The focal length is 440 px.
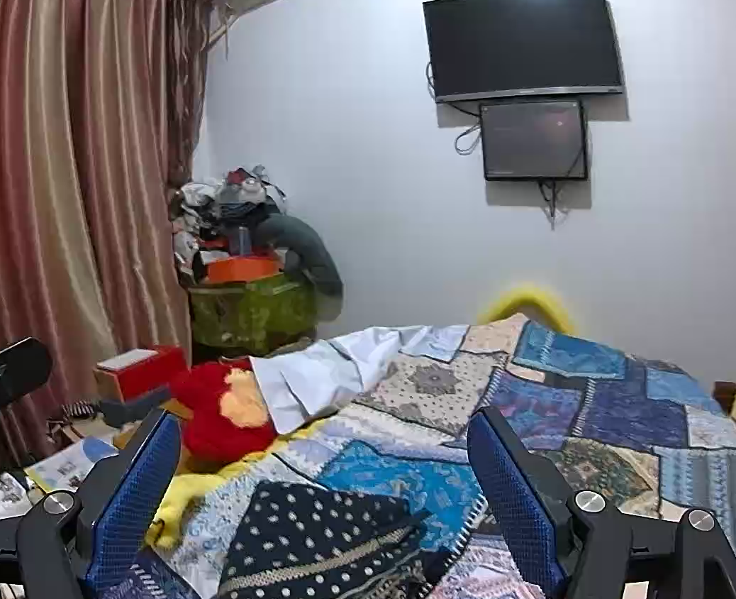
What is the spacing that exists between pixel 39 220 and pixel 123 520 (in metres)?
1.892

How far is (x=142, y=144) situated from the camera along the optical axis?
1.806m

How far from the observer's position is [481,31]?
4.665 feet

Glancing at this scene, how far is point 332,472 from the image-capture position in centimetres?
64.8

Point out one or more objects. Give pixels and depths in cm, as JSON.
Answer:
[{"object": "red plush toy", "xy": [227, 411], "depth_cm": 78.7}, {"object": "dark dotted garment", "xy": [326, 581], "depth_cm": 38.8}, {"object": "patchwork bedspread", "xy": [603, 418], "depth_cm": 65.6}, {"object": "white cloth", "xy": [319, 382], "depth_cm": 92.8}, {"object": "dark television", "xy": [525, 42], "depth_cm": 135.5}]

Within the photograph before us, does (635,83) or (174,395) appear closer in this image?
(174,395)

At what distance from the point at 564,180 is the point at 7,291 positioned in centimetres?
219.4

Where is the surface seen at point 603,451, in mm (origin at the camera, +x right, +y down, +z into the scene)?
(361, 228, 563)

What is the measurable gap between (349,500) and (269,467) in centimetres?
16.7

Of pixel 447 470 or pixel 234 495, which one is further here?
pixel 447 470

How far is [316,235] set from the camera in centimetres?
193.7

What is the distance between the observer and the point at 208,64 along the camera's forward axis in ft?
7.126

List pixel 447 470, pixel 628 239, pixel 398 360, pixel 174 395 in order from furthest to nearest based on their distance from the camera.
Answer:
pixel 628 239
pixel 398 360
pixel 174 395
pixel 447 470

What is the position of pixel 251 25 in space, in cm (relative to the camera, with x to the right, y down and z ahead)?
(-60.2, -150.3, 197.6)

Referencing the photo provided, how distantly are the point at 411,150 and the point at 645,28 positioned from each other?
44.96 inches

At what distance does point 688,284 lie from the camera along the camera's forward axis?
133.7 centimetres

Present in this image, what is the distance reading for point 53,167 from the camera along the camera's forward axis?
144.6 centimetres

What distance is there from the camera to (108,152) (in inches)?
65.91
